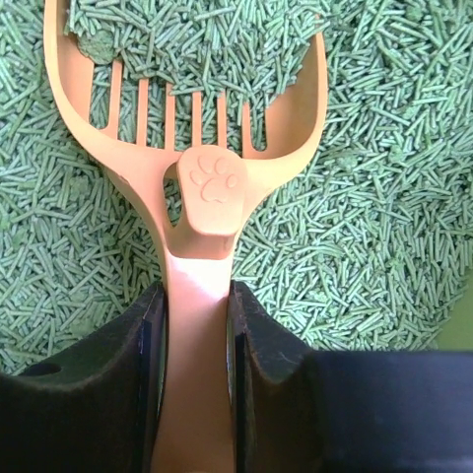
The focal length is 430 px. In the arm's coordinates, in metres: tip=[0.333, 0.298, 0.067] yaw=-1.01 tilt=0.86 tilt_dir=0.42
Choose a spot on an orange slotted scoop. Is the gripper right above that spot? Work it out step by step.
Orange slotted scoop: at (226, 182)
Spot straight below the gripper: (197, 291)
Error right in the image ≈ 0.005 m
Error up in the image ≈ 0.034 m
Image right, in the arm's axes = (cos(yaw), sin(yaw)) = (cos(-1.01), sin(-1.01)) = (0.532, -0.847)
Image up, in the arm's axes = (-sin(yaw), cos(yaw)) = (0.847, 0.532)
Move = error right * image right + error up * image up = 0.005 * (0.532, -0.847) + 0.034 * (0.847, 0.532) = (0.031, 0.014) m
New position = tip + move = (0.333, 0.298) + (0.031, 0.014) = (0.364, 0.312) m
Distance to move = sqrt(0.031^2 + 0.014^2) = 0.034 m
Lined up (within 0.02 m)? 0.034 >= 0.02, so no
